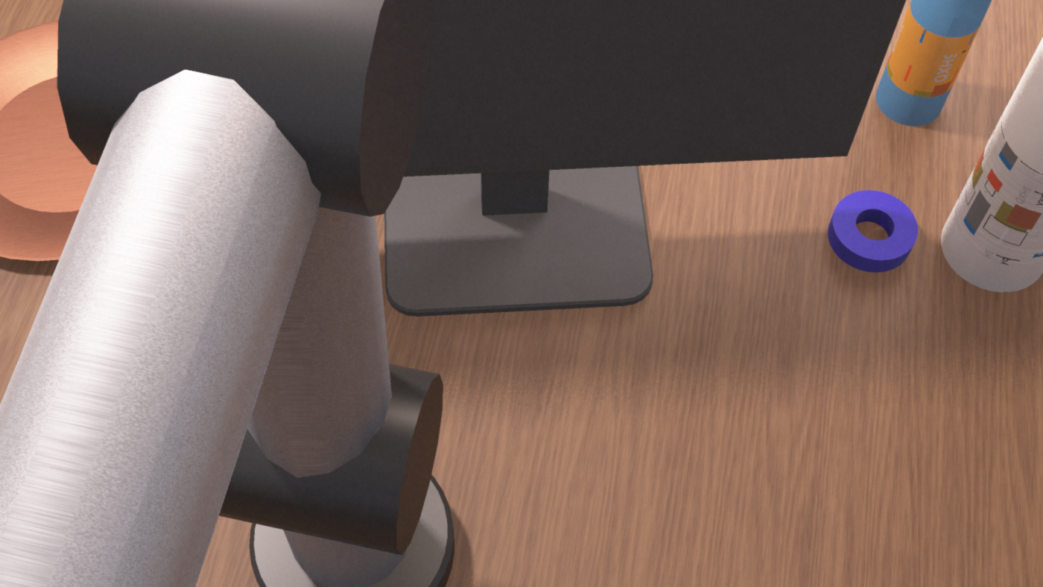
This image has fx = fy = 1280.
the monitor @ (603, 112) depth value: 37.5 in.
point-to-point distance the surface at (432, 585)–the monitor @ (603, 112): 14.4 in.
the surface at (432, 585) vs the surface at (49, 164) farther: The surface at (49, 164).
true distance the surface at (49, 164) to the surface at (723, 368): 23.7 in.
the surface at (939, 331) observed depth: 40.7 in.
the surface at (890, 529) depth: 37.2 in.
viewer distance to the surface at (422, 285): 40.9 in.
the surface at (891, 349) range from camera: 40.3 in.
